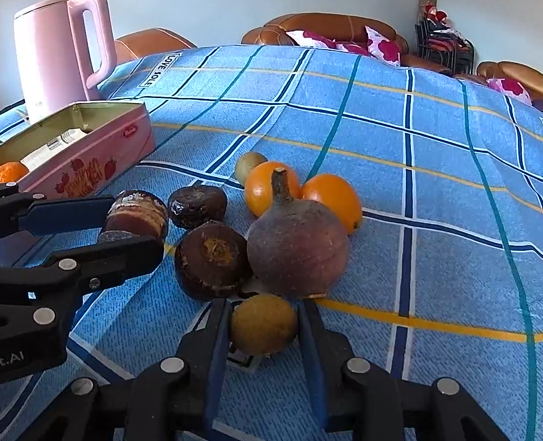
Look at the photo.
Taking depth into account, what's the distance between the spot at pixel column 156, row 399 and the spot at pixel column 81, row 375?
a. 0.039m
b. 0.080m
b

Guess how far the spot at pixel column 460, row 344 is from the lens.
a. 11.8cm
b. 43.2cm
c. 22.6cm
a

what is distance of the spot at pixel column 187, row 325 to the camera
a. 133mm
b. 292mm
a

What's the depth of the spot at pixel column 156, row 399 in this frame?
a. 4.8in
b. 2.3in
b

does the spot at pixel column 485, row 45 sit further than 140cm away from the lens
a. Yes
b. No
a

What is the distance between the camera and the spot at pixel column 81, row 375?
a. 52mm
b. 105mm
b

